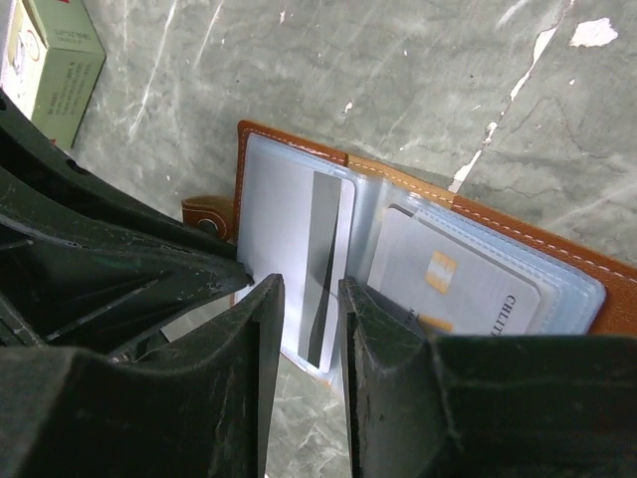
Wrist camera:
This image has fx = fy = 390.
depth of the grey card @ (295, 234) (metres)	0.159
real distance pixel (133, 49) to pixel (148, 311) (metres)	0.155
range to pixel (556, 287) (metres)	0.101
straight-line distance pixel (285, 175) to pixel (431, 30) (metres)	0.072
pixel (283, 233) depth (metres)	0.163
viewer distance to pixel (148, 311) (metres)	0.169
